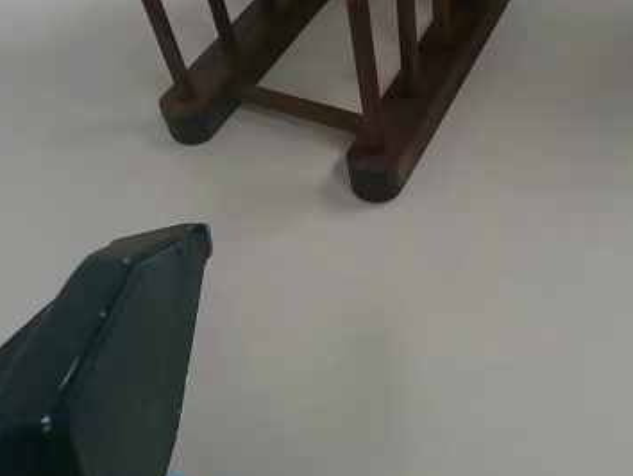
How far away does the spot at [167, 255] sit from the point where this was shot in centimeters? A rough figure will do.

9 cm.

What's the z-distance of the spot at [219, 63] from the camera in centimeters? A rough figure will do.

31 cm.

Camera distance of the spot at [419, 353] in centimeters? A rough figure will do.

23 cm.

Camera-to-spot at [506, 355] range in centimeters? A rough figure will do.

23 cm.

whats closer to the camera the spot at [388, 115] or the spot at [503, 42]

The spot at [388, 115].

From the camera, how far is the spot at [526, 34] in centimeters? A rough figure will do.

32 cm.

